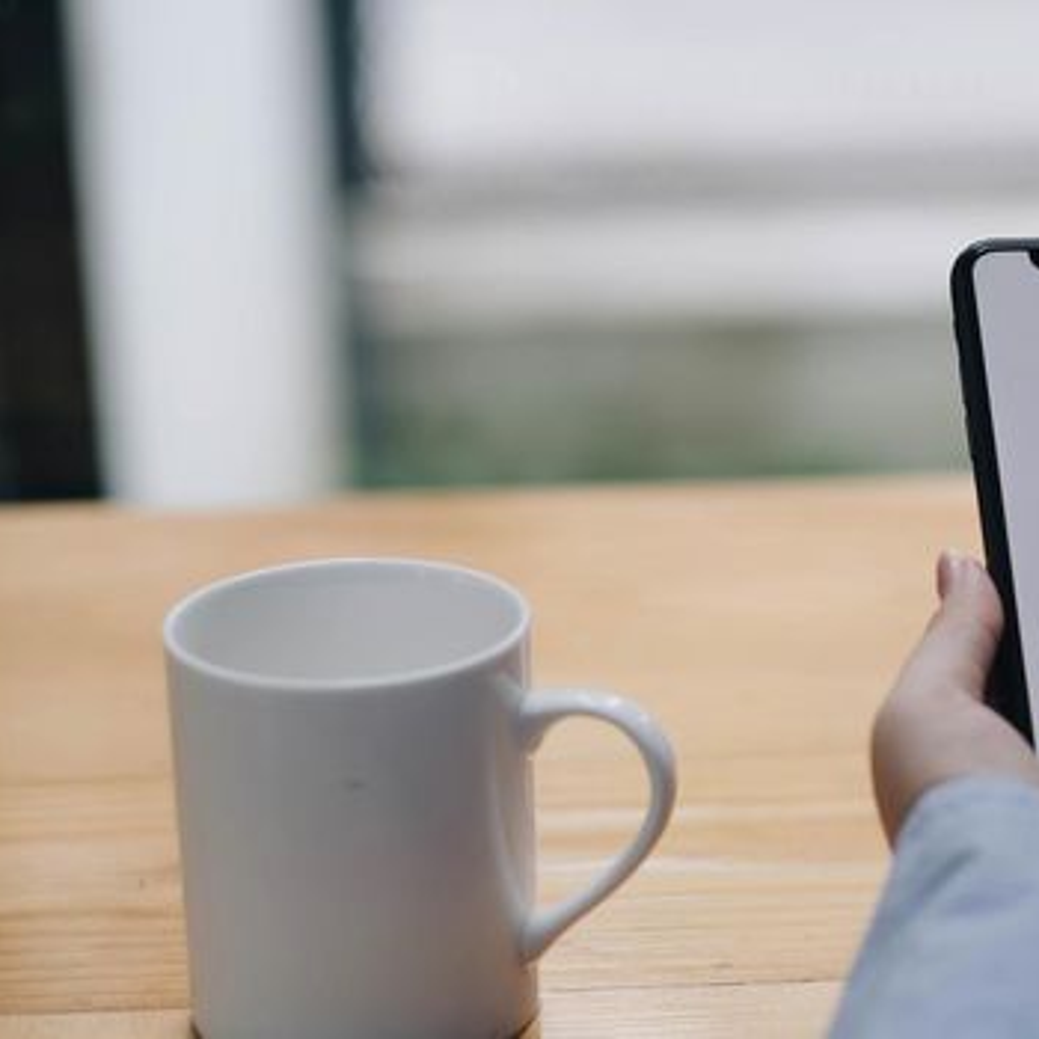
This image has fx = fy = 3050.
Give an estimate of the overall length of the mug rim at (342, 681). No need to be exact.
77 millimeters
